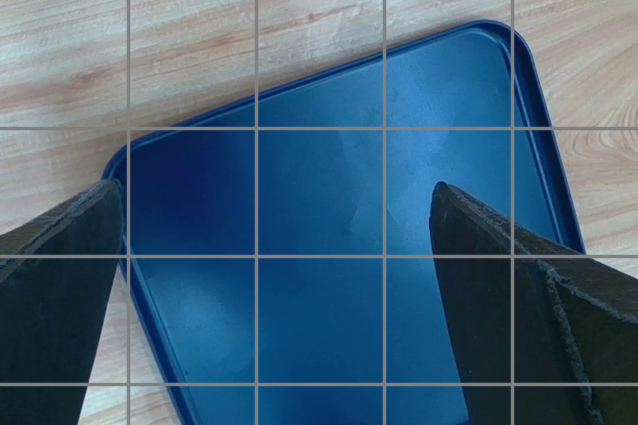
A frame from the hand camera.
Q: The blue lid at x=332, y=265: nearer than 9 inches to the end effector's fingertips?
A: yes
